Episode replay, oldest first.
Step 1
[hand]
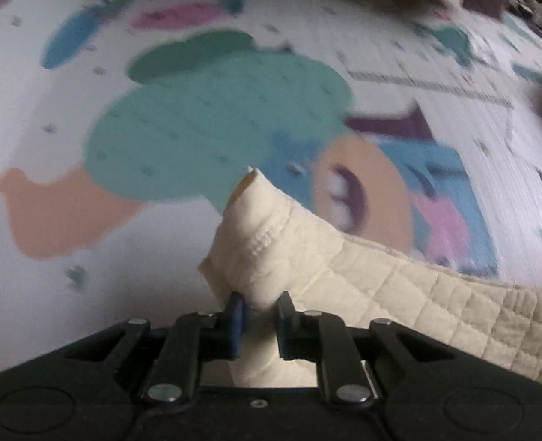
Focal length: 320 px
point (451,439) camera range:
0.041 m.
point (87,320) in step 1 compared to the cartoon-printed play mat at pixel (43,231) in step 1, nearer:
Point (87,320) in step 1.
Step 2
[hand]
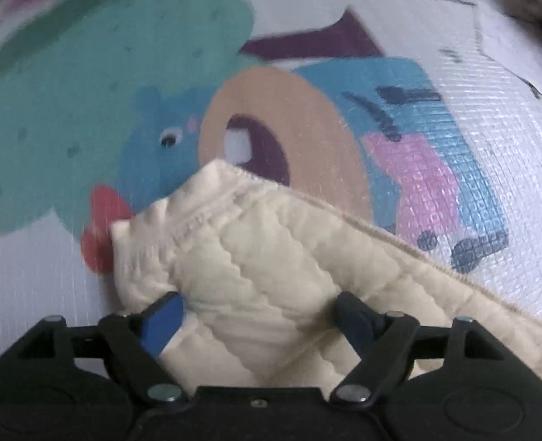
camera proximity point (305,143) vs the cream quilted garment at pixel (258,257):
The cream quilted garment at pixel (258,257).
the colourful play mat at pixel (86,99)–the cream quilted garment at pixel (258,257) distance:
0.190 m.
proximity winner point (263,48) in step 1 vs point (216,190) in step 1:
Point (216,190) in step 1.
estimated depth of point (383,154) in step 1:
0.343 m.
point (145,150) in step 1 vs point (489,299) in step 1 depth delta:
0.097 m.
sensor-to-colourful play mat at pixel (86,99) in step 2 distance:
0.213 m.
